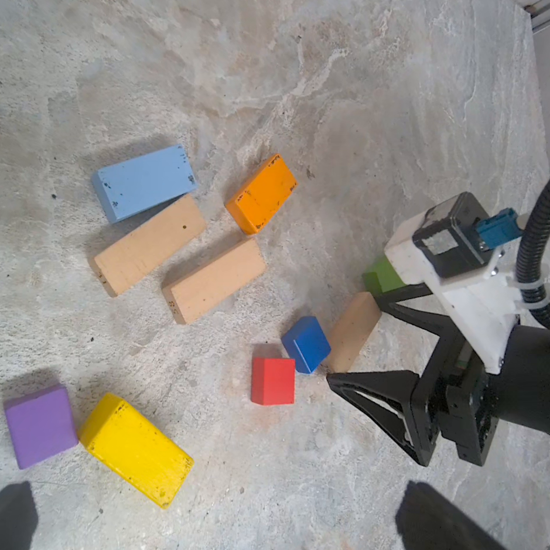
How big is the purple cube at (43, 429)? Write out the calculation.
Real size ≈ 3.1 cm
Edge pixels: (34, 394), (50, 457)
Size in pixels = sqrt((50 - 34)^2 + (457 - 394)^2) = 65 px
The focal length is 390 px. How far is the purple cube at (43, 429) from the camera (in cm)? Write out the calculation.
Depth = focal length * real size / size in pixels = 390 * 3.1 / 65 = 18.6 cm
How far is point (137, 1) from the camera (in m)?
0.262
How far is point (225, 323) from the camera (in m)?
0.279
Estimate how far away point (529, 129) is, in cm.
57.5
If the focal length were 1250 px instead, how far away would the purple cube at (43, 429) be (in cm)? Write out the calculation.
Depth = focal length * real size / size in pixels = 1250 * 3.1 / 65 = 59.6 cm
